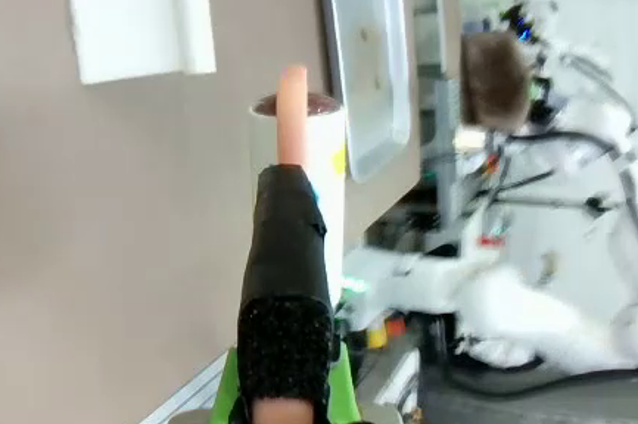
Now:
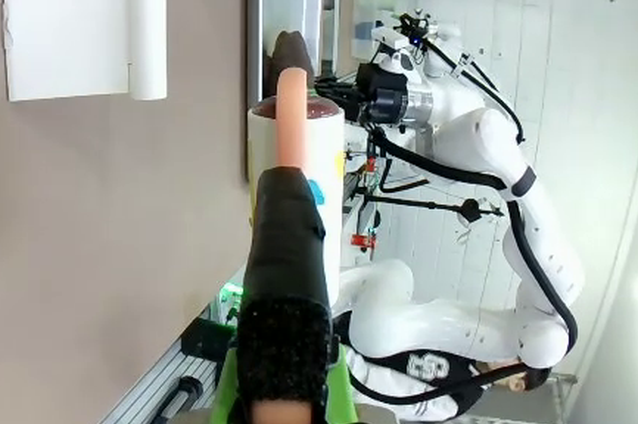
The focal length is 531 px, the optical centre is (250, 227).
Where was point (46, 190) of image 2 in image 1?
[122, 163]
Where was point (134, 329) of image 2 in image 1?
[219, 301]
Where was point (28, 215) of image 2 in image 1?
[105, 184]
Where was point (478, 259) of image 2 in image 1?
[604, 258]
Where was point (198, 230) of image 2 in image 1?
hidden
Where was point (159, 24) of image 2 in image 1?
[202, 6]
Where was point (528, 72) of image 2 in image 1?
out of view
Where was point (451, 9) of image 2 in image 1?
[561, 4]
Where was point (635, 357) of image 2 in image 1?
out of view
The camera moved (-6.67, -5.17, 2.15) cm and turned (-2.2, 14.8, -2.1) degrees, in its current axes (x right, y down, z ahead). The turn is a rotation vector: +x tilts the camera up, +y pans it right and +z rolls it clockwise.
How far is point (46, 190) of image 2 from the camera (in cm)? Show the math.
In image 1: (122, 163)
Lens distortion: too large to triangulate
Depth ~ 39.4 cm
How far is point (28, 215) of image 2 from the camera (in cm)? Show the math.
In image 1: (105, 184)
Lens distortion: too large to triangulate
Depth ~ 37.9 cm
